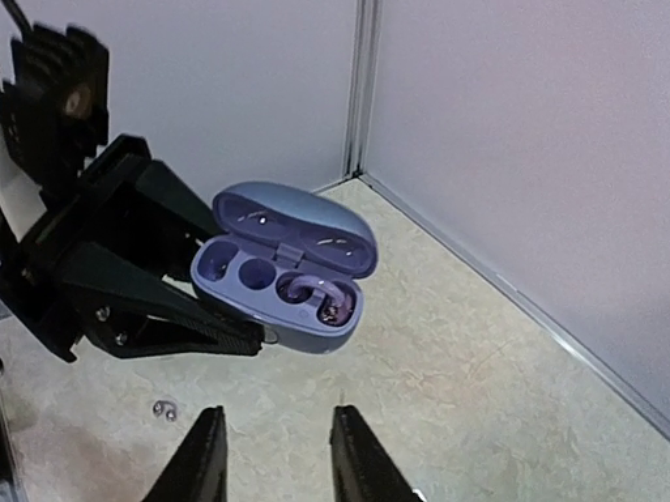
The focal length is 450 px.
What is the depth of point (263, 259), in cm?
15.9
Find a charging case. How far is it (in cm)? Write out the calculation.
Pixel: (287, 234)
Opposite edges: (209, 240), (360, 292)
Apparent span = √((360 - 209)² + (292 - 240)²) = 160 px
Actual span ≈ 5.8 cm
Depth = focal length × actual span / apparent span = 450 × 5.8 / 160 = 16.3 cm
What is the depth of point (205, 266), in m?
0.161
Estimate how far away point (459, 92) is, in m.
0.623
